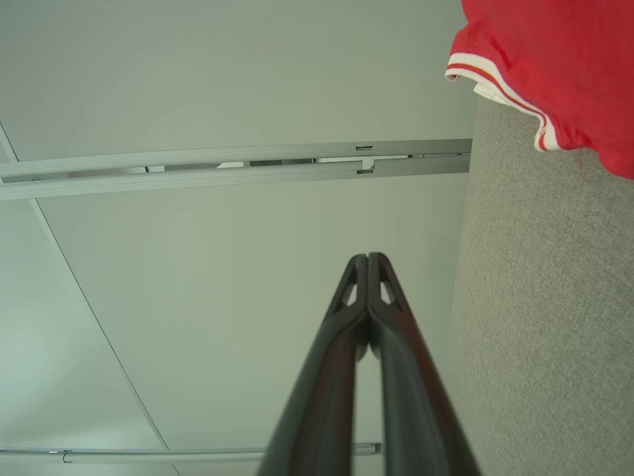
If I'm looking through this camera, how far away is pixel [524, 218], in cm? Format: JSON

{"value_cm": 22}

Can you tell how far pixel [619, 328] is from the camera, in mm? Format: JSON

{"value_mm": 144}

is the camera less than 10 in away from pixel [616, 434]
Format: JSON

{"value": true}

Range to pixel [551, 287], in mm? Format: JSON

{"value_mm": 195}

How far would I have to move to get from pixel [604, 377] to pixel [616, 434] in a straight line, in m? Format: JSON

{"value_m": 0.03}

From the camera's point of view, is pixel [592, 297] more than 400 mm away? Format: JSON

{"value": false}

